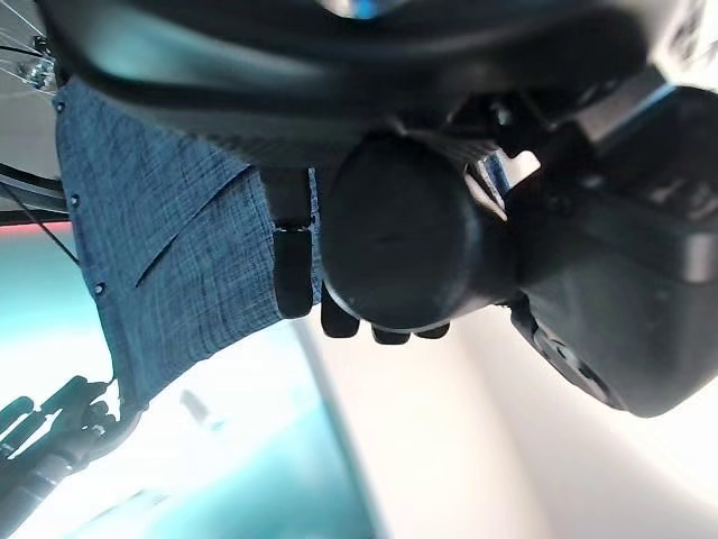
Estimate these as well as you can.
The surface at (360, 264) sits 7 cm from the camera.
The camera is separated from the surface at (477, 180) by 8 cm.
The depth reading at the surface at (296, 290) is 14 cm.
